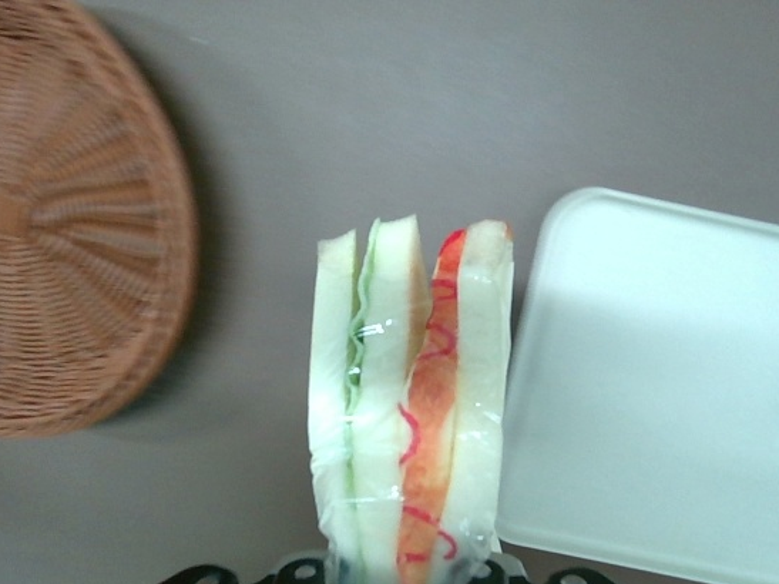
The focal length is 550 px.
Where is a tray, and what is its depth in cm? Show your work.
Position in the image: (705, 413)
Opposite edges: (690, 578), (764, 222)
Size in the image = √((764 − 690)² + (578 − 222)²) = 364 px
Real size ≈ 27.1 cm
Depth = focal length × real size / size in the image = 550 × 27.1 / 364 = 40.9 cm
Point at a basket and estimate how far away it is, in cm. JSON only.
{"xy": [79, 241], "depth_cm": 36.9}
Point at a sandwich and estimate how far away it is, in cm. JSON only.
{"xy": [406, 428], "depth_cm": 11.7}
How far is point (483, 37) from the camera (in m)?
0.338
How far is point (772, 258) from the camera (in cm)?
36.3
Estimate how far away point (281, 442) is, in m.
0.419
